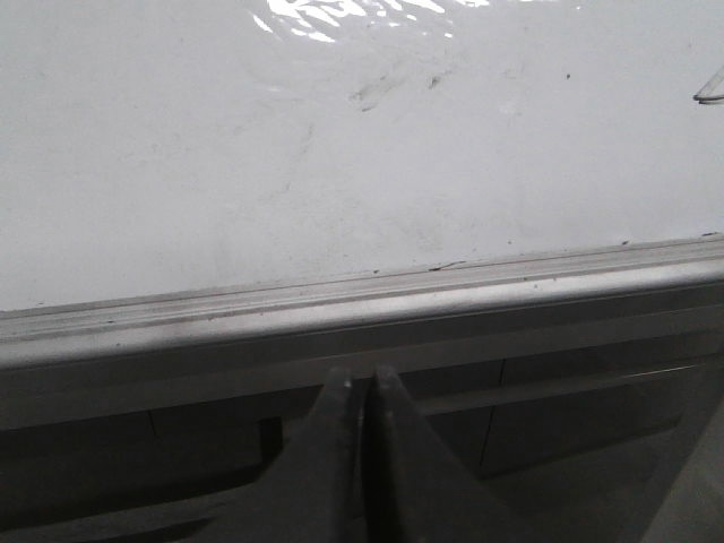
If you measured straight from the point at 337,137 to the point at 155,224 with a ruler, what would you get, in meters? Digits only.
0.070
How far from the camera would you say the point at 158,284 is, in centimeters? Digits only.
18.6
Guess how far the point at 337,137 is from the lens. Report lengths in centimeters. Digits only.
20.4
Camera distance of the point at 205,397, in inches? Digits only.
7.6
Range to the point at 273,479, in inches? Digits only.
2.9
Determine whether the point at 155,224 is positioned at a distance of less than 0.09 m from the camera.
no
